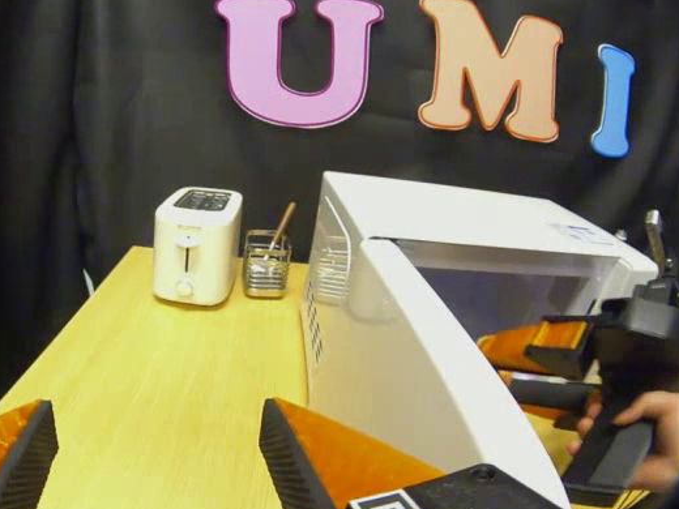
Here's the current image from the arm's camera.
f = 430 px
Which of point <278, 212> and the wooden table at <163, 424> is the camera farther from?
Point <278, 212>.
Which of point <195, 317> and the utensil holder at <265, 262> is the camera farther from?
The utensil holder at <265, 262>.
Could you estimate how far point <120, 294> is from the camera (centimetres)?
59.8 cm.
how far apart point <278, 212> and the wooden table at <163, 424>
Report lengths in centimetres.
57.3 cm.
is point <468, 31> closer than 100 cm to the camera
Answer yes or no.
Yes.
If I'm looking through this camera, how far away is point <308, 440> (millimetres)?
118 mm.
